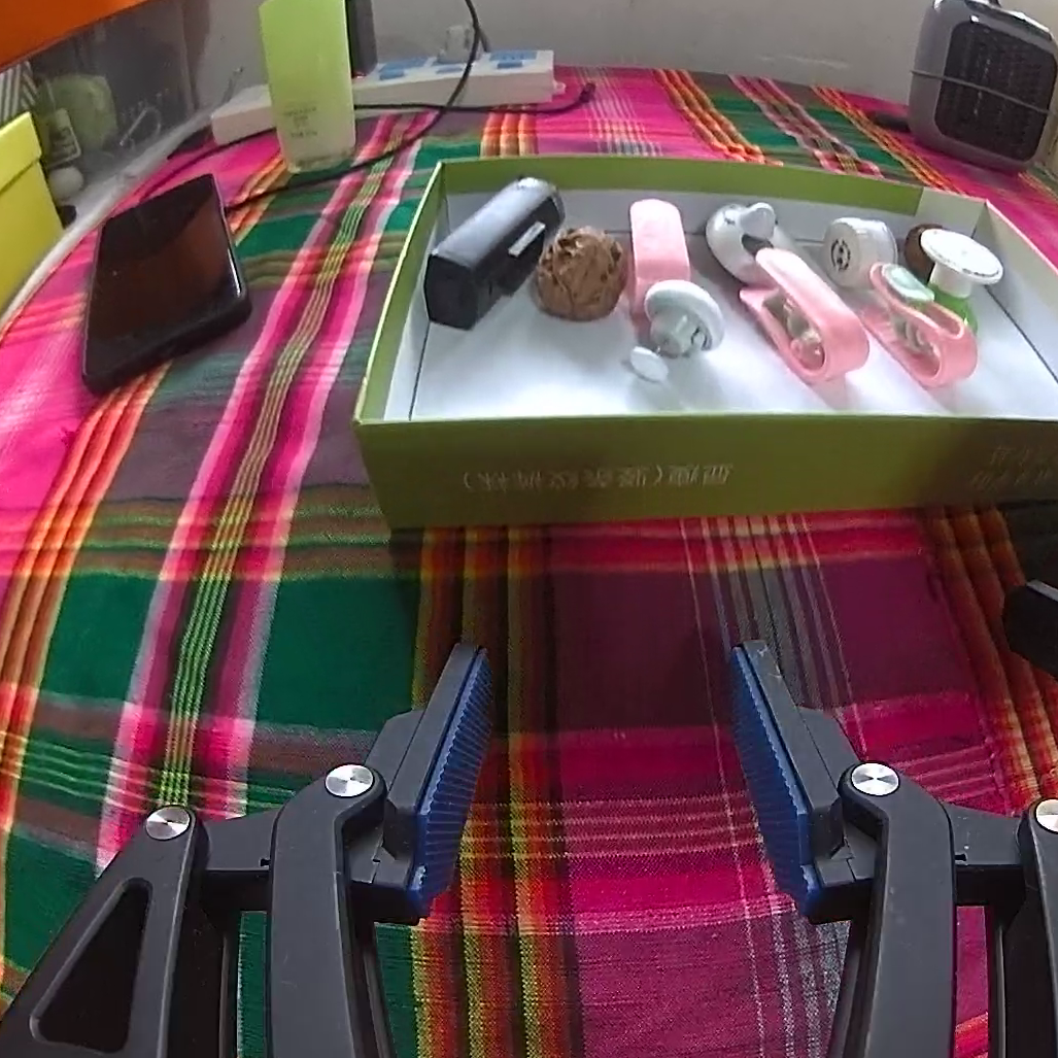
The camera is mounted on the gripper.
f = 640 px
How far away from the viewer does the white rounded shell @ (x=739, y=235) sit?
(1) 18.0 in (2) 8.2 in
(2) 8.2 in
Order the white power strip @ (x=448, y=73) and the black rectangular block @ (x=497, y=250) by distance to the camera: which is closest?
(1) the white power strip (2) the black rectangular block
(2) the black rectangular block
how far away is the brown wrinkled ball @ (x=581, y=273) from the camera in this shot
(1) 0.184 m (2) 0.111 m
(1) 0.184 m
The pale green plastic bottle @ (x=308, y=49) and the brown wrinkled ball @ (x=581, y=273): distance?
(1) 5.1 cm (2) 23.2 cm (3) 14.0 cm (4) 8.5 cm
(2) 23.2 cm
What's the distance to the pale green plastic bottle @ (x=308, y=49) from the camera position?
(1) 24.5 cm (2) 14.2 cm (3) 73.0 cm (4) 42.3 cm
(1) 24.5 cm
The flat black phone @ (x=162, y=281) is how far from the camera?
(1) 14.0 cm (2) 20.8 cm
(2) 20.8 cm
